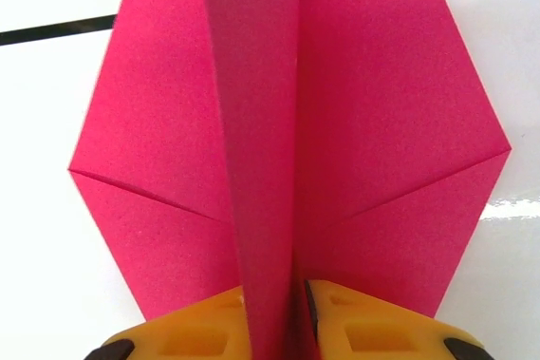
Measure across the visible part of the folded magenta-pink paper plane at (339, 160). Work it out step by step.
Actual span ≈ 10.1 cm
Opposite edges: (97, 83), (484, 206)
Apparent span = sqrt((484 - 97)^2 + (206 - 83)^2) = 406 px
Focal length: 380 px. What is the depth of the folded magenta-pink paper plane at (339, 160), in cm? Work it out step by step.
Depth = focal length * actual span / apparent span = 380 * 10.1 / 406 = 9.5 cm
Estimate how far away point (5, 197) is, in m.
0.108
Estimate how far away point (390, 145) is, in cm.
8.8
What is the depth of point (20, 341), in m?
0.106
